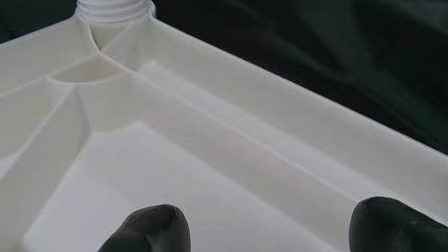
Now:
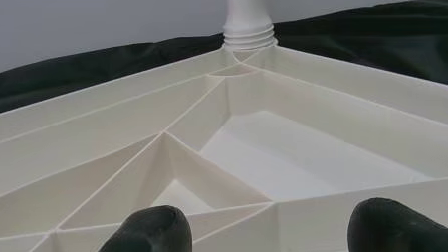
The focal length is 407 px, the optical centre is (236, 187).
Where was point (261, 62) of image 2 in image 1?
[132, 43]
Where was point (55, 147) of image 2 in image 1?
out of view
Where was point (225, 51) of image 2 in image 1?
[81, 22]
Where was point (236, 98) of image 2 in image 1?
[96, 109]
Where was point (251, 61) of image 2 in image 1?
[116, 47]
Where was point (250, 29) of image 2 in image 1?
out of view
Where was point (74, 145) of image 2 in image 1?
out of view
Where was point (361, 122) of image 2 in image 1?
[267, 171]
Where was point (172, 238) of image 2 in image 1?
on the gripper
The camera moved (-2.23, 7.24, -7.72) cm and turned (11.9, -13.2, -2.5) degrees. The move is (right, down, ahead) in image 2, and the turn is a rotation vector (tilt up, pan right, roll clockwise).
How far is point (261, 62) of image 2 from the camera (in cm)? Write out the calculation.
In image 1: (132, 43)
Lens distortion: small
With the camera's turn undone = (132, 43) rotated by (-11.9, 13.2, 2.5) degrees = (235, 134)
Parallax in y = 134 - 62 = 72 px
Pixels from centre = 134 - 187 = -53 px
Depth = (focal length * move down - pixels from centre * move ahead) / parallax = (407 * 7.24 - (-53) * (-7.72)) / 72 = (2946.68 - 409.16) / 72 = 2537.52 / 72 = 35.2 cm
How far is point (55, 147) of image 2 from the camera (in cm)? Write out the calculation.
In image 1: out of view, so can't triangulate
Depth: about 26.3 cm
